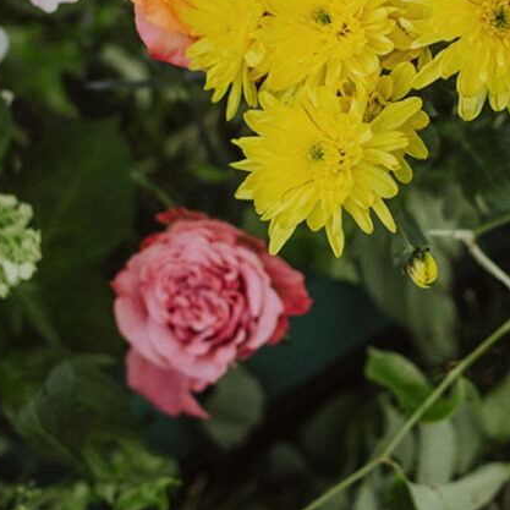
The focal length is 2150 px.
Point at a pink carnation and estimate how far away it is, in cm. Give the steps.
Position in the image: (199, 307)
Edge pixels: (132, 390), (253, 237)
Apparent size = sqrt((253 - 132)**2 + (390 - 237)**2) = 195 px
True size ~ 6.6 cm
Distance from the camera = focal length * true size / apparent size = 2150 * 6.6 / 195 = 72.8 cm
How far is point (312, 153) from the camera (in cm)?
62.7
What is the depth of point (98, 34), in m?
0.894
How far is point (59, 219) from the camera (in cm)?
78.2
